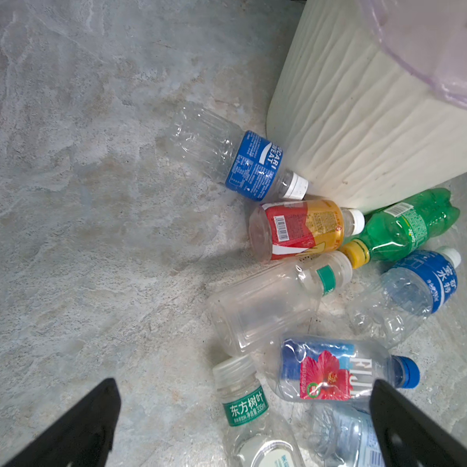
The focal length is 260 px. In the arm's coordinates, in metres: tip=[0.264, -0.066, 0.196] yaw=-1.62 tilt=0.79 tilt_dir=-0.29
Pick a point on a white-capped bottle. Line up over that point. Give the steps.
White-capped bottle: pixel (240, 162)
Going straight down, the gripper lands at: (198, 348)
Gap right in the image ≈ 0.030 m
Gap up in the image ≈ 0.172 m
Image right, in the arm's axes = (cos(yaw), sin(yaw)) = (cos(-1.62), sin(-1.62)) = (-0.049, -0.999)
Image up, in the arm's axes = (-sin(yaw), cos(yaw)) = (0.999, -0.049)
Move = gap right × image right + gap up × image up = 0.030 × (-0.049, -0.999) + 0.172 × (0.999, -0.049) = (0.170, -0.038) m
New position = tip + move = (0.264, -0.066) + (0.170, -0.038) = (0.434, -0.104) m
Distance to move = √(0.170² + (-0.038)²) = 0.174 m
Already lined up (within 0.02 m)? 0.174 ≥ 0.02, so no
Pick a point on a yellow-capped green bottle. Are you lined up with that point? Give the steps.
Yellow-capped green bottle: pixel (402, 230)
Going straight down, the gripper lands at: (198, 348)
Gap right in the image ≈ 0.227 m
Gap up in the image ≈ 0.119 m
Image right, in the arm's axes = (cos(yaw), sin(yaw)) = (cos(-1.62), sin(-1.62)) = (-0.049, -0.999)
Image up, in the arm's axes = (-sin(yaw), cos(yaw)) = (0.999, -0.049)
Move = gap right × image right + gap up × image up = 0.227 × (-0.049, -0.999) + 0.119 × (0.999, -0.049) = (0.108, -0.233) m
New position = tip + move = (0.264, -0.066) + (0.108, -0.233) = (0.372, -0.299) m
Distance to move = √(0.108² + (-0.233)²) = 0.257 m
Lined up (within 0.02 m)? 0.257 ≥ 0.02, so no
